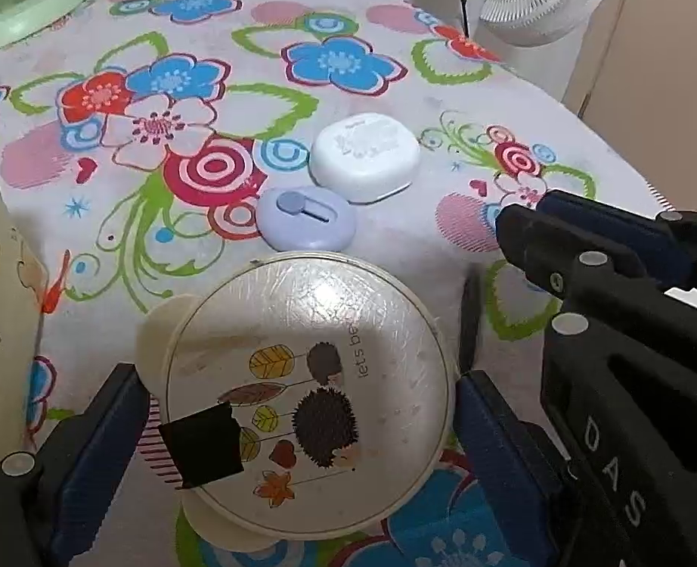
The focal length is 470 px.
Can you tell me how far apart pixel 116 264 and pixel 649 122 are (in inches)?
48.47

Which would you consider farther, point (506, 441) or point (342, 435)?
point (342, 435)

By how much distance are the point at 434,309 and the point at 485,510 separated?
0.081 metres

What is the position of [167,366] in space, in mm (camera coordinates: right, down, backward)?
(-43, 21, -105)

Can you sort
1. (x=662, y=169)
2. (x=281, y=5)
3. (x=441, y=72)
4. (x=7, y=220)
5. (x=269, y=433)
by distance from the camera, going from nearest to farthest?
(x=269, y=433), (x=7, y=220), (x=441, y=72), (x=281, y=5), (x=662, y=169)

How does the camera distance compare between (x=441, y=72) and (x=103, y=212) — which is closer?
(x=103, y=212)

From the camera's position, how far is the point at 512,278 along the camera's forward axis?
0.197 meters

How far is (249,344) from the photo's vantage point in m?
0.110

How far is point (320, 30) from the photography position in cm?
31.5

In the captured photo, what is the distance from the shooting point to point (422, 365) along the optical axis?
0.374 feet

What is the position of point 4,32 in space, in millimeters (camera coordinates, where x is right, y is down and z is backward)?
(-323, -236, -303)

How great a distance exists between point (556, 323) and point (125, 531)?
0.139 meters

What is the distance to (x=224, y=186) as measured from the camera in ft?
0.701

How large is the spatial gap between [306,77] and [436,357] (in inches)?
8.77

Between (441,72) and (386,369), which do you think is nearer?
(386,369)

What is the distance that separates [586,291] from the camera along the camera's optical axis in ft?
0.295

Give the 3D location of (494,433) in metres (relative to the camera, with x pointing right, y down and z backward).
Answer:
(0.030, 0.030, -0.087)

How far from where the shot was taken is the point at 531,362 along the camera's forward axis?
0.175 metres

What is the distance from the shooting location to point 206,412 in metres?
0.104

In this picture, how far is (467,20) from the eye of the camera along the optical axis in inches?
25.05

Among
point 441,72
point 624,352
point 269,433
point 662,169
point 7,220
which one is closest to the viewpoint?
point 624,352

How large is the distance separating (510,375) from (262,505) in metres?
0.110

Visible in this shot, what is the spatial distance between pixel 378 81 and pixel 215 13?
0.170m
